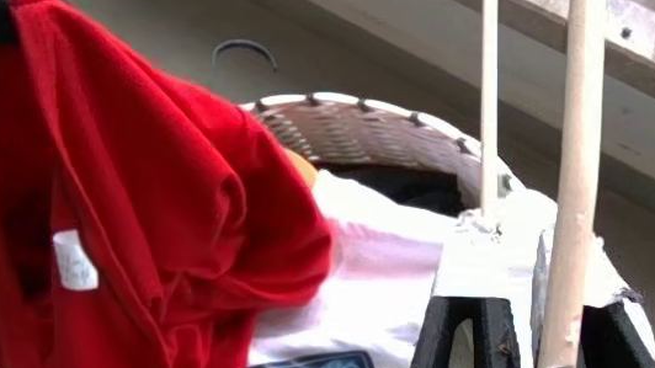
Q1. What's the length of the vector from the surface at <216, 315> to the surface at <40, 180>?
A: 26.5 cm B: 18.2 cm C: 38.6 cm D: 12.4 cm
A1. D

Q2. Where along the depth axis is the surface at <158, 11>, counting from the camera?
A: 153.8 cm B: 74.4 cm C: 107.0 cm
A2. C

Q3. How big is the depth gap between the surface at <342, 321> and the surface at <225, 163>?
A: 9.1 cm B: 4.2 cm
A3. A

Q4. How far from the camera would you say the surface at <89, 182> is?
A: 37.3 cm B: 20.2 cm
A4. A

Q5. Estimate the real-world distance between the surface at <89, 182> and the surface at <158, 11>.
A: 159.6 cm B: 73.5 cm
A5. B

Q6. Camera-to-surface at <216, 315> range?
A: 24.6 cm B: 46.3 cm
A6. B

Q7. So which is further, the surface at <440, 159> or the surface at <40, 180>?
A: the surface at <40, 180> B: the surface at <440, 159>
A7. B

